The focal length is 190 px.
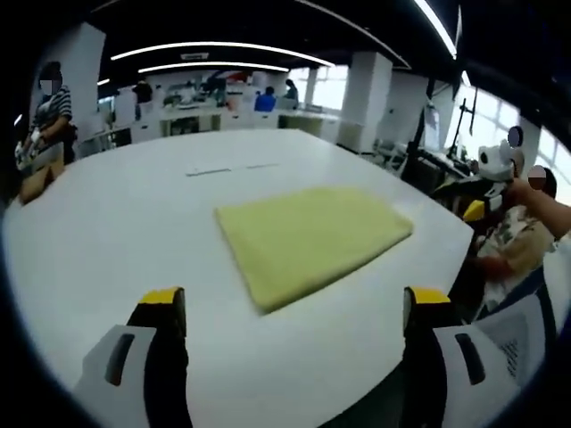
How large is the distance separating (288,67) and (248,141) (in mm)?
6509

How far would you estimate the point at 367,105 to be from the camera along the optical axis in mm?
3491

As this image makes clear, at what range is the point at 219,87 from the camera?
488.7cm

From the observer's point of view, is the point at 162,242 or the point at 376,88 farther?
the point at 376,88

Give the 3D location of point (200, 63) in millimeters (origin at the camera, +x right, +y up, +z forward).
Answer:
(-2926, 4616, 4075)

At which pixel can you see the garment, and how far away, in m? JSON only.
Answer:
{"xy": [310, 239], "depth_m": 0.309}

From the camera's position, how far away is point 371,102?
11.362ft

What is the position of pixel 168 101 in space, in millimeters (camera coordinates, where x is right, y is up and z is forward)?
(-3720, 3249, 4019)

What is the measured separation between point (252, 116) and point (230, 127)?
1.079 ft

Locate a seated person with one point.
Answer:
(521,241)

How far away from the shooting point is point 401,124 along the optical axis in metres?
3.79

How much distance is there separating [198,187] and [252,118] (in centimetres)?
223.2

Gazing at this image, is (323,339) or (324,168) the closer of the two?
(323,339)

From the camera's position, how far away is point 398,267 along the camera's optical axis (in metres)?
0.28

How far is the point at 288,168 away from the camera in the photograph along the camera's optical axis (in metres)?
0.57

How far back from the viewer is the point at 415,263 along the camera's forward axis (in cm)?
28.6

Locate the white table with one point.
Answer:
(116, 223)

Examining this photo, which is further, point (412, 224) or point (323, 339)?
point (412, 224)

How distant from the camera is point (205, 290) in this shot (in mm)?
203

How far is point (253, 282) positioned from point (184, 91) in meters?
6.60
